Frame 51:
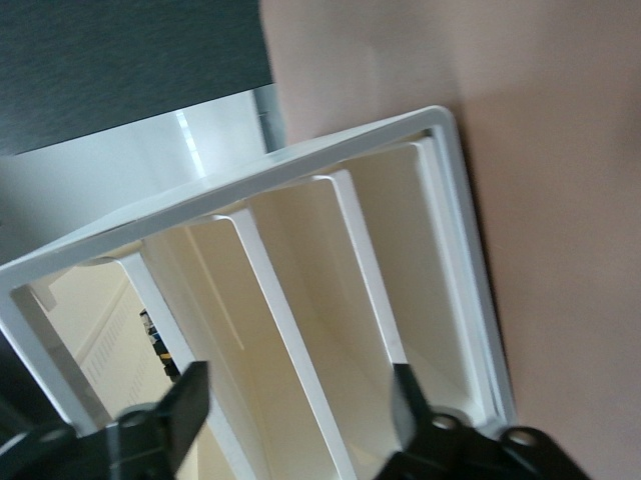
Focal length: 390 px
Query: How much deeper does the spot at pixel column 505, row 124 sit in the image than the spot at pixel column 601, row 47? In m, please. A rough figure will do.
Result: approximately 0.06 metres
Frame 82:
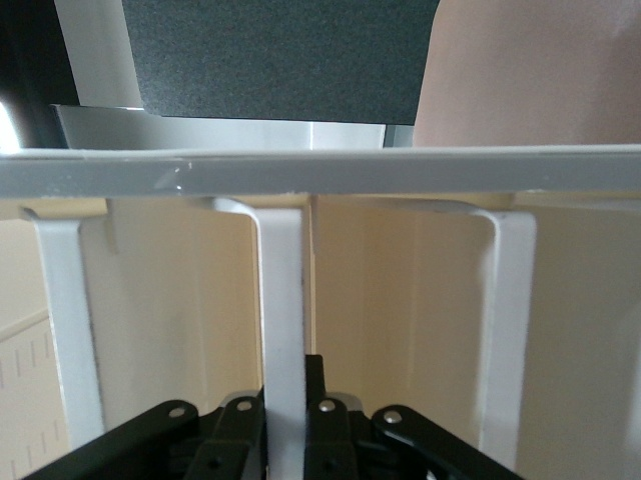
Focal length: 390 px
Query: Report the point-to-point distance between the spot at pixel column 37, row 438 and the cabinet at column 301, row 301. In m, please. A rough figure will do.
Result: approximately 0.18 metres
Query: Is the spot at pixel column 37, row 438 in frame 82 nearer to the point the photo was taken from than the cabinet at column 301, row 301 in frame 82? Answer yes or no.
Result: no
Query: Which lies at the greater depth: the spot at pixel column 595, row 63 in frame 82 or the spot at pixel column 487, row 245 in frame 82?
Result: the spot at pixel column 595, row 63 in frame 82
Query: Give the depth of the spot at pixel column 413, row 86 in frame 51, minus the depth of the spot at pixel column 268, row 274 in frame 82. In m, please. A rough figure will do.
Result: 0.20 metres
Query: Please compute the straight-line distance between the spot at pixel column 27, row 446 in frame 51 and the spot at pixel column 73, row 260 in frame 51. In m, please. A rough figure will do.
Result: approximately 0.13 metres
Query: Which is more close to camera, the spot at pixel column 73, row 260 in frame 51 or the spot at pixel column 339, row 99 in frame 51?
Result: the spot at pixel column 73, row 260 in frame 51
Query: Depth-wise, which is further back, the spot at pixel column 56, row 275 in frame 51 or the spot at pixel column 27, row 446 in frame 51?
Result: the spot at pixel column 56, row 275 in frame 51
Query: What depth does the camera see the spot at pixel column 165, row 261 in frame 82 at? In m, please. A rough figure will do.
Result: approximately 0.17 metres
